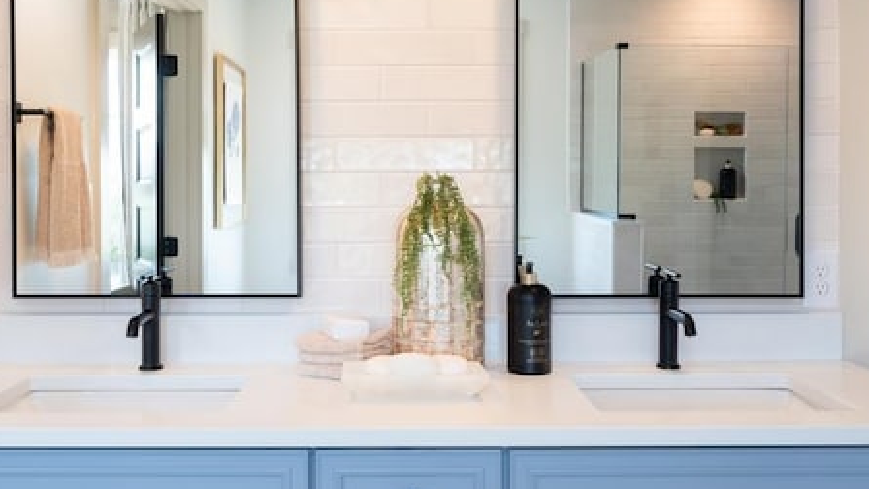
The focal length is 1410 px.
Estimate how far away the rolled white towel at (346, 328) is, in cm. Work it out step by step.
Opposite edges: (322, 327), (371, 329)
Physical size ~ 10.0 cm
Size in pixels = sqrt((371 - 322)**2 + (329 - 327)**2) = 49 px
Distance from the camera = focal length * physical size / size in pixels = 1410 * 10.0 / 49 = 287.8 cm
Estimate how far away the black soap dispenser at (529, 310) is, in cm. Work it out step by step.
Opposite edges: (530, 262), (530, 377)
Physical size ~ 23.5 cm
Size in pixels = 377 - 262 = 115 px
Distance from the camera = focal length * physical size / size in pixels = 1410 * 23.5 / 115 = 288.1 cm
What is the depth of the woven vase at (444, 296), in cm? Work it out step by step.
Opposite edges: (471, 210), (470, 361)
Physical size ~ 31.1 cm
Size in pixels = sqrt((471 - 470)**2 + (361 - 210)**2) = 151 px
Distance from the camera = focal length * physical size / size in pixels = 1410 * 31.1 / 151 = 290.4 cm
